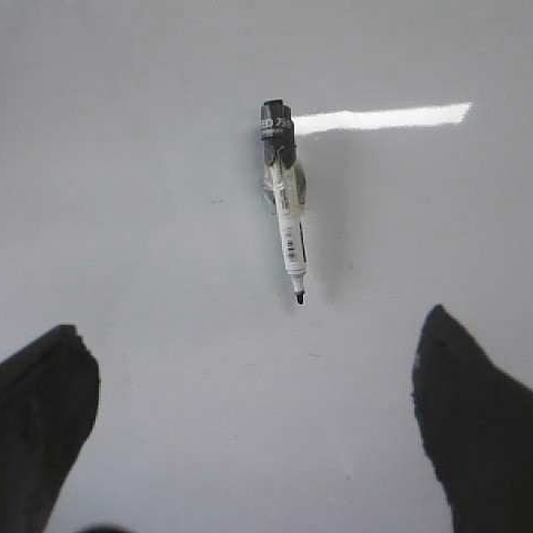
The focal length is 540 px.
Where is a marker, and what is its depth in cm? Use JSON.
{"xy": [283, 171], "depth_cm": 35.6}
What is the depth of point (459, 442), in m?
0.093
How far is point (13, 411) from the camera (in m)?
0.085
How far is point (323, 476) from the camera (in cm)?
41.2
